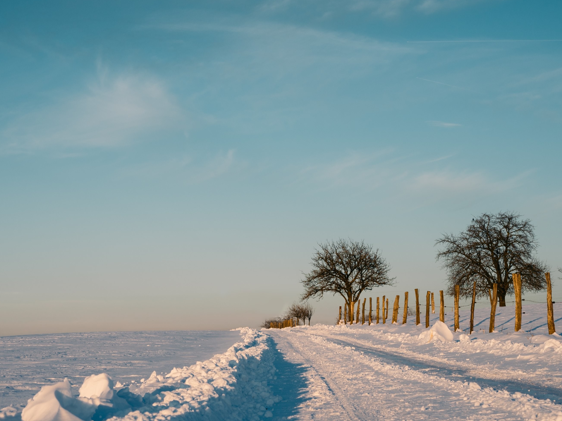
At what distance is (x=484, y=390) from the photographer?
842 cm

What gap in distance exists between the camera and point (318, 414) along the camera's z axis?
6.90 metres

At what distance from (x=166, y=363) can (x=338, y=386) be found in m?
6.36

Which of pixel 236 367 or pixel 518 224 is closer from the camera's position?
pixel 236 367

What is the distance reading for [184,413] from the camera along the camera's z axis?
226 inches

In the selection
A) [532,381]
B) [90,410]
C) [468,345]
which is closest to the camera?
[90,410]

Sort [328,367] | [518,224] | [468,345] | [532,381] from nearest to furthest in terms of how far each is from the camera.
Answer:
[532,381] < [328,367] < [468,345] < [518,224]

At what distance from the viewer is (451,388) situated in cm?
907

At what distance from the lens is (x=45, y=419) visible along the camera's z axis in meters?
5.26

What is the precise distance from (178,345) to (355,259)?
40420 mm

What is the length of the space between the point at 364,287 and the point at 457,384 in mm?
49946

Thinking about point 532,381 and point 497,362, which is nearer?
point 532,381

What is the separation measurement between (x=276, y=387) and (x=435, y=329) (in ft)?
49.7

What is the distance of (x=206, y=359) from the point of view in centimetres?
1479

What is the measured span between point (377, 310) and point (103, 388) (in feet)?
133

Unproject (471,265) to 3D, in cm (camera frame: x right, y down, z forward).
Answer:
(1719, 501, 4580)

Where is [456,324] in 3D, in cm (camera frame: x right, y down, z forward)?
(971, 633, 2801)

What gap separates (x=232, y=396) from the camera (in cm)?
771

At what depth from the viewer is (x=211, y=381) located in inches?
317

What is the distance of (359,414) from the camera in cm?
680

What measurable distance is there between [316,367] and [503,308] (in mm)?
29923

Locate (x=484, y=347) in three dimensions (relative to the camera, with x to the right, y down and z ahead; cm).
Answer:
(720, 488, 1799)

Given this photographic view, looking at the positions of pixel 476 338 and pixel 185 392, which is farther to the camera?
pixel 476 338
